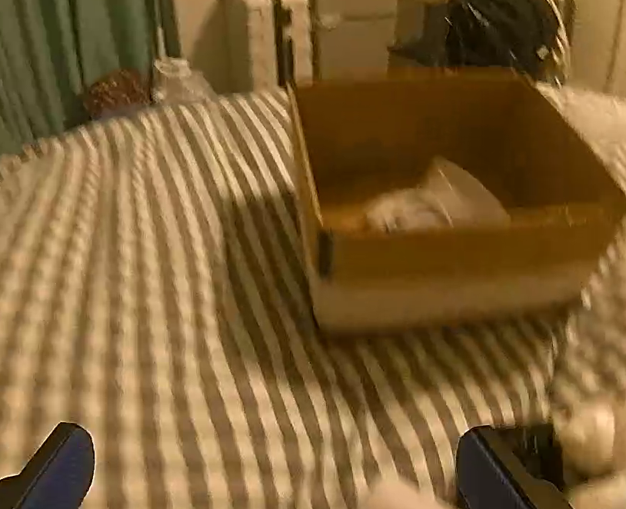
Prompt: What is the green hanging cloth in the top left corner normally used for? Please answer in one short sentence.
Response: It looks like a curtain, which is normally used to block light and give privacy.

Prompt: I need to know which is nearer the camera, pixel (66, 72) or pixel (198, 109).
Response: That would be pixel (198, 109).

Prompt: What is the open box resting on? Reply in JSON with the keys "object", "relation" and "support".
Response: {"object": "open box", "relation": "on", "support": "bed"}

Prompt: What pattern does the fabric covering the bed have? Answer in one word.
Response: Striped

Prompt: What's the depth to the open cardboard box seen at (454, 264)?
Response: The depth is 26.1 centimeters.

